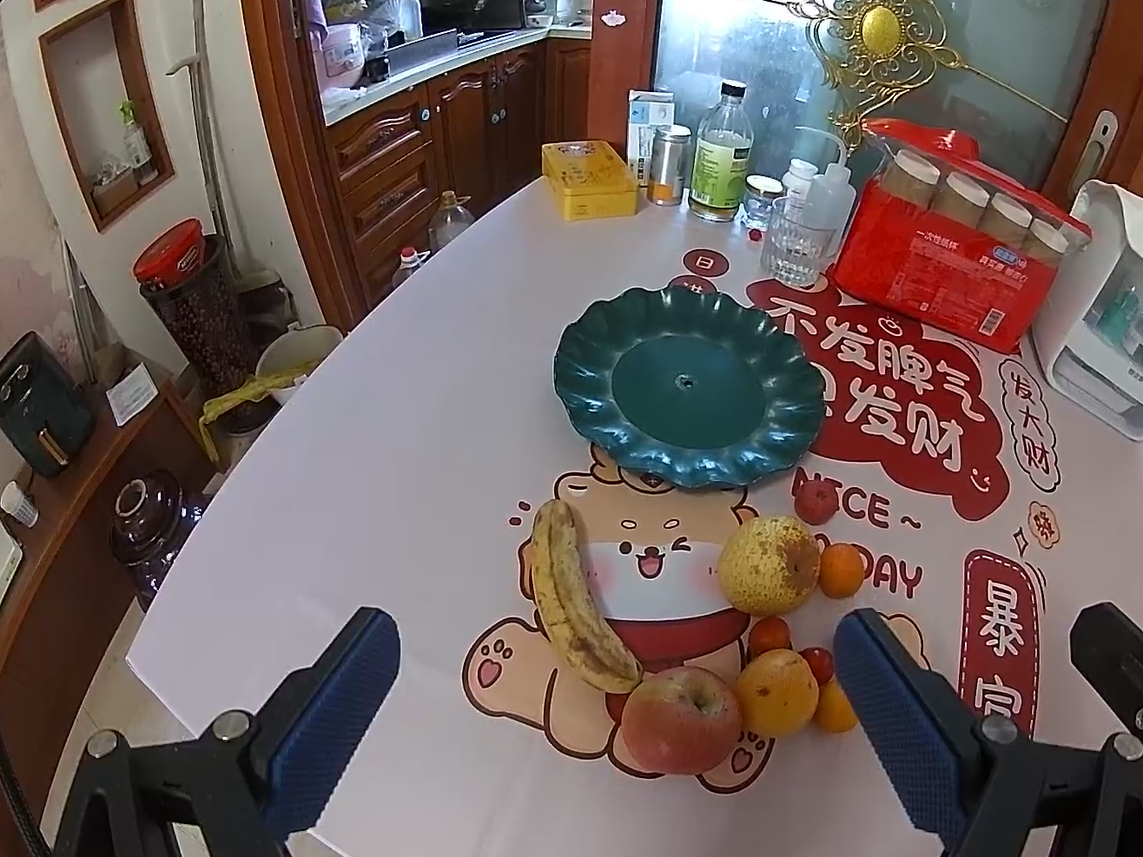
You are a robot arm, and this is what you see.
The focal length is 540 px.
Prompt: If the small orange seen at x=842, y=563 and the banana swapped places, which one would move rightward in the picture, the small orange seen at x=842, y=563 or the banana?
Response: the banana

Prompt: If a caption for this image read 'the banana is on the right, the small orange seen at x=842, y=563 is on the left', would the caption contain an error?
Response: yes

